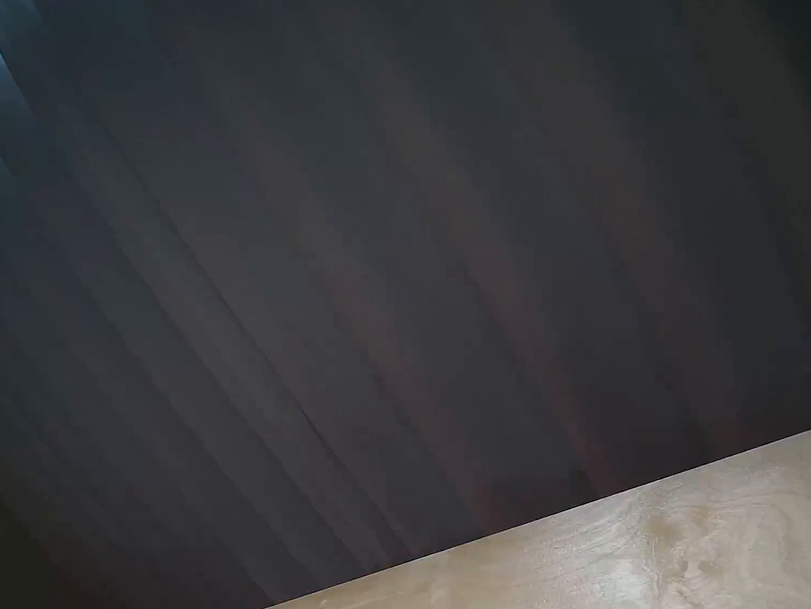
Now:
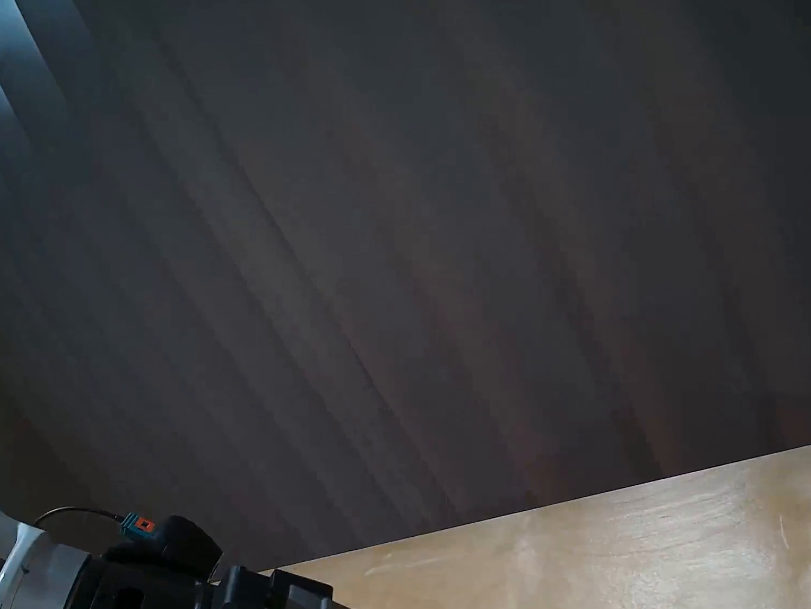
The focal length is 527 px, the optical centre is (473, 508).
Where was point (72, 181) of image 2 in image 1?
[19, 254]
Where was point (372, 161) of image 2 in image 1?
[302, 225]
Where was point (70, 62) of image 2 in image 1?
[12, 138]
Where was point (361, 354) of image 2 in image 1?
[306, 408]
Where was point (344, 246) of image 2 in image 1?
[282, 306]
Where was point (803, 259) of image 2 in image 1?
[710, 289]
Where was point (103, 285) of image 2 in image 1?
[54, 353]
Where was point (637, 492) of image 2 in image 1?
[539, 526]
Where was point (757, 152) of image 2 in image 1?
[657, 193]
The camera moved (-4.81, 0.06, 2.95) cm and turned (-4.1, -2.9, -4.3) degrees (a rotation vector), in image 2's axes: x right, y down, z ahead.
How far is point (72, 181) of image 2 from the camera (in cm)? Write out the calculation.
Same point in image 1: (19, 254)
Lens distortion: too large to triangulate
Depth ≈ 108.5 cm
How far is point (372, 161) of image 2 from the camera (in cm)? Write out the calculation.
Same point in image 1: (302, 225)
Lens distortion: too large to triangulate
Depth ≈ 84.1 cm
